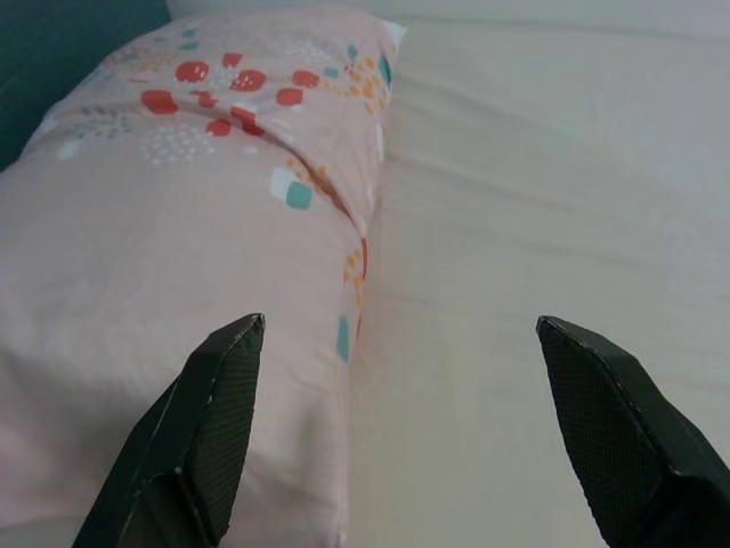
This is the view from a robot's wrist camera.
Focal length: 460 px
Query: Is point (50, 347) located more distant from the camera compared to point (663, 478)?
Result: yes
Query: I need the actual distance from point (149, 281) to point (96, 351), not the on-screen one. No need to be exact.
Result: about 49 millimeters
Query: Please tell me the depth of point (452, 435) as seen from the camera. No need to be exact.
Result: about 348 millimeters
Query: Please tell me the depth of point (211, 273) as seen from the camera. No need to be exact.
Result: about 290 millimeters
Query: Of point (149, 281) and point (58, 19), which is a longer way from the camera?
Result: point (58, 19)
